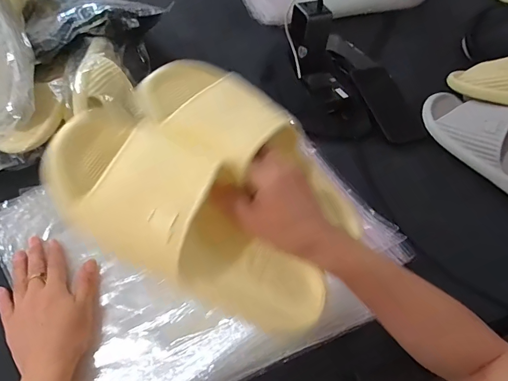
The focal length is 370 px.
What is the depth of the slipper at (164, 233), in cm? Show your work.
Opposite edges: (47, 147), (325, 302)
True size parallel to the image plane ≈ 26.4 cm
Size in the image = √((325 − 47)² + (302 − 147)²) = 318 px
Distance = focal length × true size ÷ size in the image = 370 × 26.4 ÷ 318 = 30.7 cm
